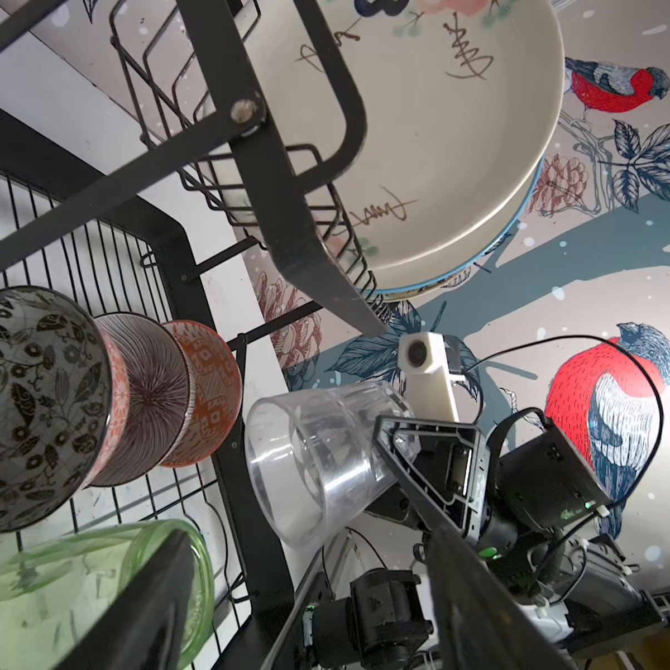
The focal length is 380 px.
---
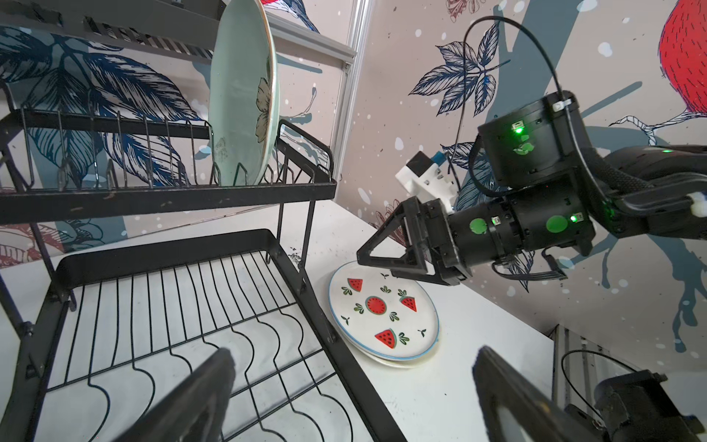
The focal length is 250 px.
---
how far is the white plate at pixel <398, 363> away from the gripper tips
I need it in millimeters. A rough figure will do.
330 mm
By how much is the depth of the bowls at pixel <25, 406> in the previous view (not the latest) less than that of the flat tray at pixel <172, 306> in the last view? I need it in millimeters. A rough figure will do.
126 mm
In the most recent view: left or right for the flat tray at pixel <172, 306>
left
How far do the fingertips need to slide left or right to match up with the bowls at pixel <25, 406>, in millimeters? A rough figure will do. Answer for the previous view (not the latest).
left: 176 mm
